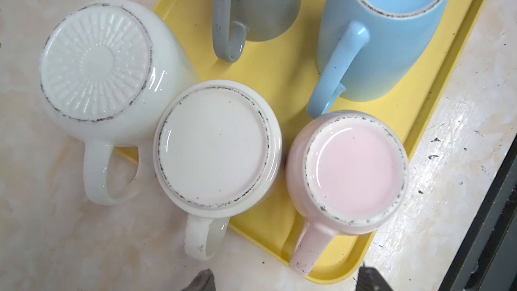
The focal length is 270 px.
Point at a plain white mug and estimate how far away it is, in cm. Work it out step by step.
Location: (216, 142)
Edges: (193, 85), (241, 213)
Size in pixels = √((241 − 193)² + (213 − 85)²) = 137 px
True size ≈ 8.1 cm
Depth = focal length × true size ÷ size in pixels = 270 × 8.1 ÷ 137 = 16.0 cm
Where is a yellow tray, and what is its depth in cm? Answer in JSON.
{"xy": [271, 71], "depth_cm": 25.4}
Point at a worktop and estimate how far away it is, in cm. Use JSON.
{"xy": [0, 259], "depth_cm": 24.5}
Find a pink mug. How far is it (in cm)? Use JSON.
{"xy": [352, 171], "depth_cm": 13.4}
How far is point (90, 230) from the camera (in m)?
0.244
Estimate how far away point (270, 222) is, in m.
0.233
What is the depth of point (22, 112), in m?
0.263
